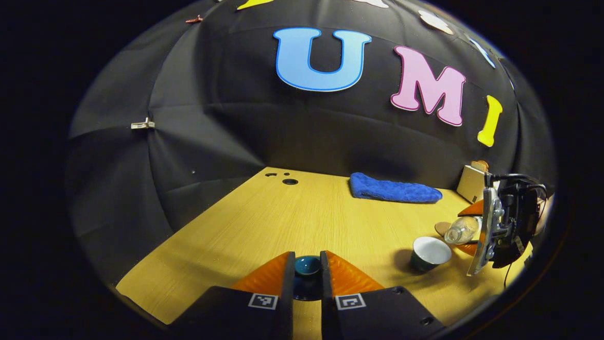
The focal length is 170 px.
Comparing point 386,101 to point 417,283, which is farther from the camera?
point 386,101

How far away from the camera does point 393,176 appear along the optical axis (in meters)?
0.632

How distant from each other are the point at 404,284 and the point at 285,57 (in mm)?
748

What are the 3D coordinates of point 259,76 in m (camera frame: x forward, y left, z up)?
(0.510, 0.159, 0.393)

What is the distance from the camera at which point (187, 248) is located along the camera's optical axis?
21.2cm

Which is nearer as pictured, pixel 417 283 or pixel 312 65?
pixel 417 283

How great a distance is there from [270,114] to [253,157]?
0.771 feet

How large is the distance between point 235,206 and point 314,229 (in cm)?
21.5

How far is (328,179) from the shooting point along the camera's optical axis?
2.222 ft

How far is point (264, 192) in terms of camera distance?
1.668 feet

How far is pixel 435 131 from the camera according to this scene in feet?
1.610

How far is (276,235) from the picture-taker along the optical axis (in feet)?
0.984

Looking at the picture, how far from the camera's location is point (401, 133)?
21.11 inches

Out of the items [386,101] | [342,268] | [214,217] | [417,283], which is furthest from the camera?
[386,101]

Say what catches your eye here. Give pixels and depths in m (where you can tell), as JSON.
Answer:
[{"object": "table", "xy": [262, 222], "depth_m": 0.344}, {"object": "teacup lid", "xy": [307, 268]}]

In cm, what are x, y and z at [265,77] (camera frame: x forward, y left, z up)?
(50.9, 13.5, 38.5)

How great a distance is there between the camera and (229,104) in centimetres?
57.8

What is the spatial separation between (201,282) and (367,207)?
454 mm
